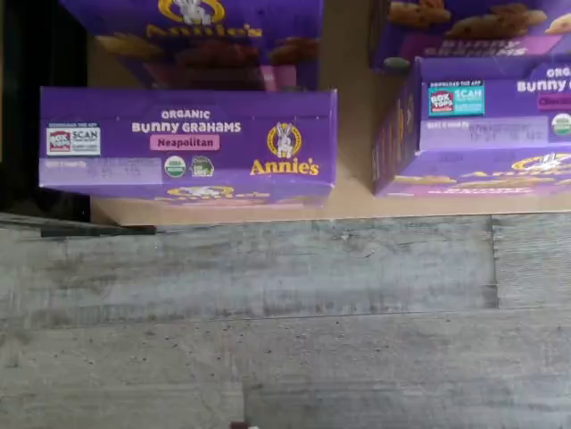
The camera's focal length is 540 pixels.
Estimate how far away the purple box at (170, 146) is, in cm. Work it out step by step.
Physical span ~ 13.5 cm
Edge pixels: (40, 145), (336, 149)
Span in the image = sqrt((336 - 40)**2 + (149 - 145)**2) = 296 px
Distance = focal length * physical span / span in the image = 540 * 13.5 / 296 = 24.6 cm
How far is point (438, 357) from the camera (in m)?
0.499
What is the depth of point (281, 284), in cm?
51.2
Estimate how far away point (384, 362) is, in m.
0.501
